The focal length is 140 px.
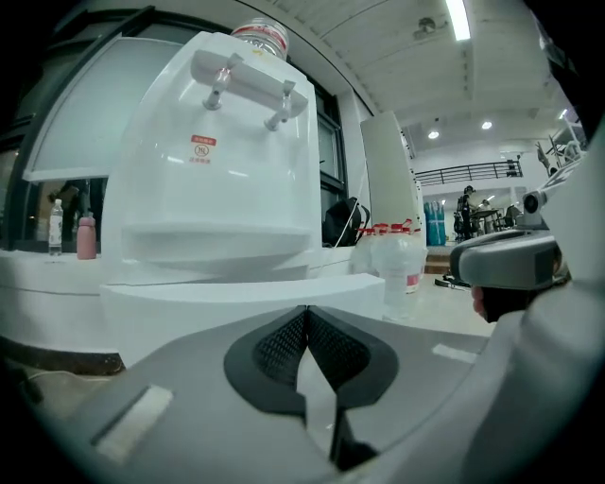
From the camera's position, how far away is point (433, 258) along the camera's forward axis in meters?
1.509

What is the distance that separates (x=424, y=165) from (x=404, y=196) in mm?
6622

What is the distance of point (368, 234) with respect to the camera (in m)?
0.967

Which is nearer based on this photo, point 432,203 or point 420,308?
point 420,308

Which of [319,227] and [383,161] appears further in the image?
[383,161]

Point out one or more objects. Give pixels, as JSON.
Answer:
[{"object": "door", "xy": [236, 303]}]

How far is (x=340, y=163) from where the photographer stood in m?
1.489

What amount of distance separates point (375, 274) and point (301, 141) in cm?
77.9

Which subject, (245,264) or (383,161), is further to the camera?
(383,161)

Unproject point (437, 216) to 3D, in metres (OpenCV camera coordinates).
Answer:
(2.544, -0.445, 2.142)

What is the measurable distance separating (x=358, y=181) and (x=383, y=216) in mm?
460

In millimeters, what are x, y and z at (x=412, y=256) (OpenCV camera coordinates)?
(556, 85, 631)

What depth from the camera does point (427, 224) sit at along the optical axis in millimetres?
2275

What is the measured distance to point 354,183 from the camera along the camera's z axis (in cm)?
143.4

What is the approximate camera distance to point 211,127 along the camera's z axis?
0.493 ft

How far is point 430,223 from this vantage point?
2239 millimetres

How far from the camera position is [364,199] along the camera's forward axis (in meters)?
1.325

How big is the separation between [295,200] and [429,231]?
3.166 meters
